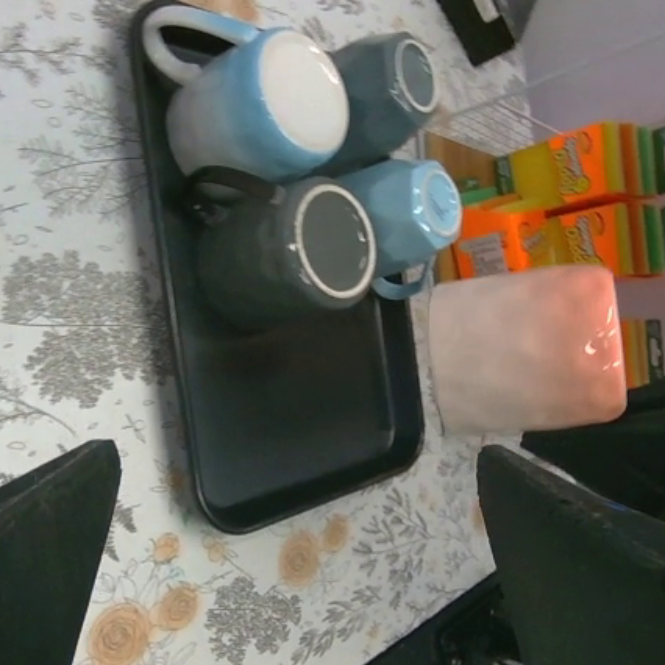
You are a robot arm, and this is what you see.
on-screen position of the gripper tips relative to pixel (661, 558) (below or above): above
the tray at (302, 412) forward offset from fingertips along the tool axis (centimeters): 20
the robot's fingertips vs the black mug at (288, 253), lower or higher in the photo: lower
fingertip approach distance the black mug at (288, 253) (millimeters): 201
